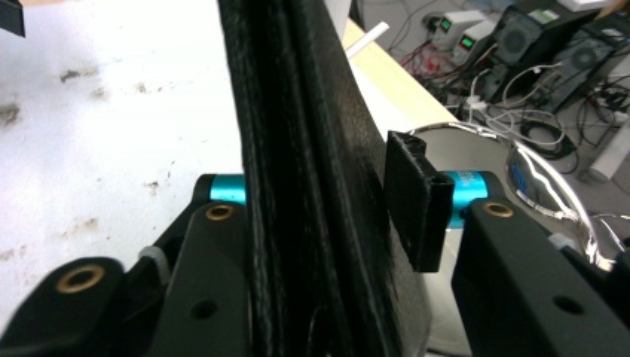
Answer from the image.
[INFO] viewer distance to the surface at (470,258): 74mm
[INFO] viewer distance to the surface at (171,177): 266mm
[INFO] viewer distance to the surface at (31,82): 307mm
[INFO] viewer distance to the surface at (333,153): 64mm
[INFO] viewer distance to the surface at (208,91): 329mm
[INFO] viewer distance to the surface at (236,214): 76mm
